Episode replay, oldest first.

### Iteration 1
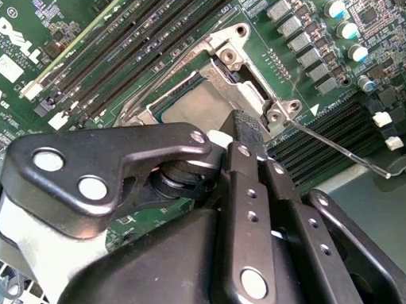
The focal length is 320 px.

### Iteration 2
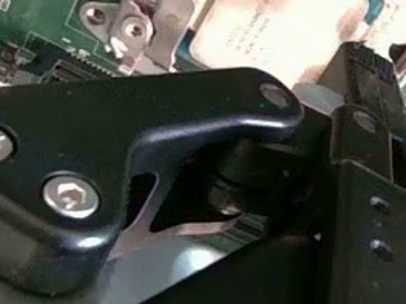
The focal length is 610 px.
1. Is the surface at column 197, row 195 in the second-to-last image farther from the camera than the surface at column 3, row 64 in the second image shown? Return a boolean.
false
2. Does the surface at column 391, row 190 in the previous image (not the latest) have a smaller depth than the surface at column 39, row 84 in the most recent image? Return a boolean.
false
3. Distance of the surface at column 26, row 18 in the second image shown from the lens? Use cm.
19.2 cm
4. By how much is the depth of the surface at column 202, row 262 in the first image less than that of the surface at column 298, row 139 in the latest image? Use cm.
4.2 cm
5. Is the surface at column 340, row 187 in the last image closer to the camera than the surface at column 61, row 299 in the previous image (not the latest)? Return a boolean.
false
